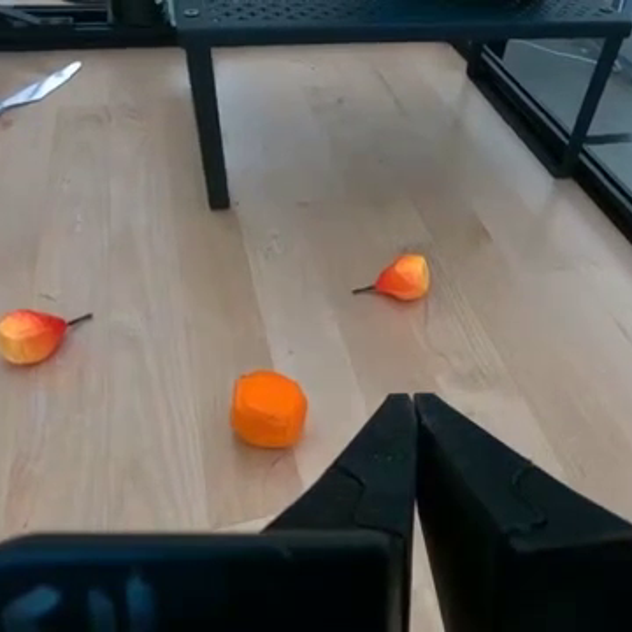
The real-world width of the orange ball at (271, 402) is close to 37 mm.
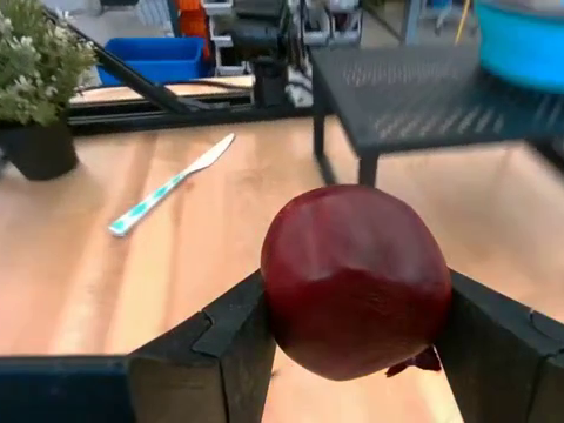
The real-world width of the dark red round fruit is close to 41 mm.
